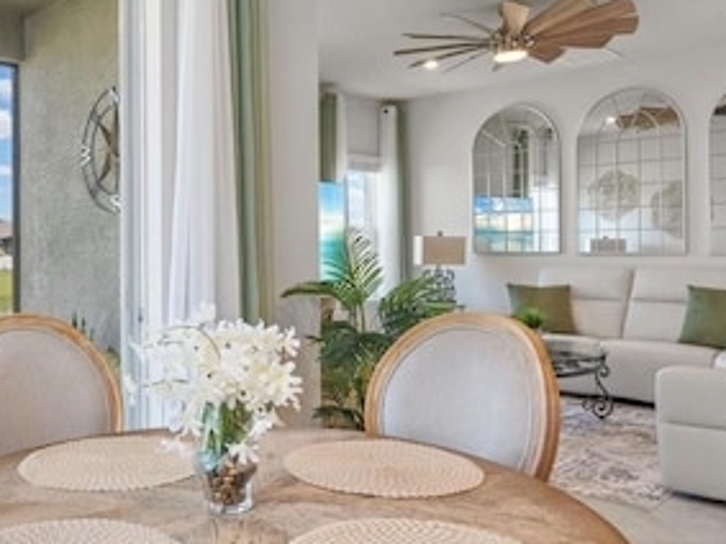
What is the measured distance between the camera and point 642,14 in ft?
17.5

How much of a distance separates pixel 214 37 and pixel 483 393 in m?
1.62

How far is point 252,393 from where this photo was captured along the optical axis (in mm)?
1116

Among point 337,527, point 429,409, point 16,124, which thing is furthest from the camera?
point 16,124

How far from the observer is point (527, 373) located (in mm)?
1804

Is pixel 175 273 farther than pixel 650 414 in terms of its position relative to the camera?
No

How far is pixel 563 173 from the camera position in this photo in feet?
22.9

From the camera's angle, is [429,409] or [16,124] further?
[16,124]

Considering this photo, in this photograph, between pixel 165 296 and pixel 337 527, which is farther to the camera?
pixel 165 296

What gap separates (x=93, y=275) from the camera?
2.76m

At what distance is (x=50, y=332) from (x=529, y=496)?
3.79 ft

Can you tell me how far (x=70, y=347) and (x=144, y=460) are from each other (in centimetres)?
54

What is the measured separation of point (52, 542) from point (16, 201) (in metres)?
1.82

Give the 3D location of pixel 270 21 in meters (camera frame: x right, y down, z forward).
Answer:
(-0.40, -1.04, 3.09)

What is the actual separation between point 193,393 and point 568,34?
4.02 metres

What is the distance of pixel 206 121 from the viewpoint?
2.63 meters

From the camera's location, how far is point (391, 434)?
6.35 ft

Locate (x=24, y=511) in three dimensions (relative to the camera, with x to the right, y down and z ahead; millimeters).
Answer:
(-531, 378, 1112)

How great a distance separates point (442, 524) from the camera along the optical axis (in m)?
1.16

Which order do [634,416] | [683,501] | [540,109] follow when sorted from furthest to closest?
[540,109] > [634,416] > [683,501]

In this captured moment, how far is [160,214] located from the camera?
8.90 feet

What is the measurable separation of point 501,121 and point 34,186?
543 centimetres

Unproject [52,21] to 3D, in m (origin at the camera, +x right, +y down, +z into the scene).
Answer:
(-1.17, -0.94, 2.64)
